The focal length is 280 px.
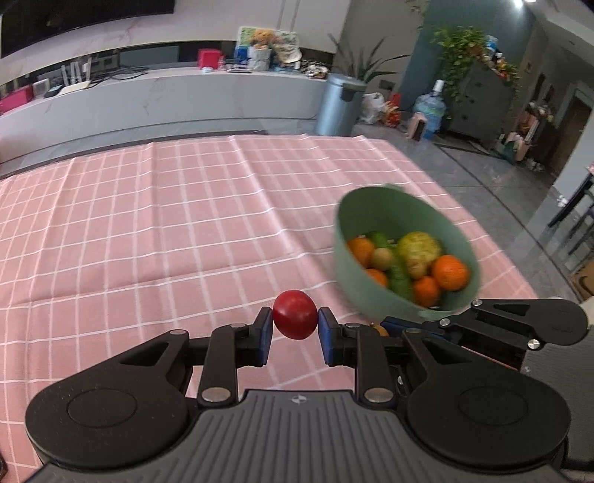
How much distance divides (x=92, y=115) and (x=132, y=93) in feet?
0.89

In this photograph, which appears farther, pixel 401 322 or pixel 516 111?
pixel 516 111

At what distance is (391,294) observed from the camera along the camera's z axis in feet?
0.78

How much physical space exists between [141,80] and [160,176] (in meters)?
1.26

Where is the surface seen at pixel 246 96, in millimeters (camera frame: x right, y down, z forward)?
(-325, -927, 1507)

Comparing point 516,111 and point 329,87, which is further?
point 516,111

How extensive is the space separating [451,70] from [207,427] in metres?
2.91

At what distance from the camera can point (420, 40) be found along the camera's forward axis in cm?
175.9

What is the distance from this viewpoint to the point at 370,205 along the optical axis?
368 millimetres

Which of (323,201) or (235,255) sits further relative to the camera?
(323,201)

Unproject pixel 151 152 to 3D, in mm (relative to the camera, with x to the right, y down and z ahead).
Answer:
(-282, -181, 452)

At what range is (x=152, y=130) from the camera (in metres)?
1.34

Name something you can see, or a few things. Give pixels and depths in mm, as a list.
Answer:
- green bowl (375, 208): 373 mm
- metal bin (342, 104): 1459 mm
- pink checked tablecloth (149, 230): 329 mm
- red round fruit (295, 314): 149 mm

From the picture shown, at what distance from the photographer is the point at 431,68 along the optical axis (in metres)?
2.02

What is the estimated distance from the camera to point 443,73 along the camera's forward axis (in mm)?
2011

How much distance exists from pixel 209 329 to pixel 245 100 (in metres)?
1.62

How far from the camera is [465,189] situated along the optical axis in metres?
1.66

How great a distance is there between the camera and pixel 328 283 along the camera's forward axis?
330mm
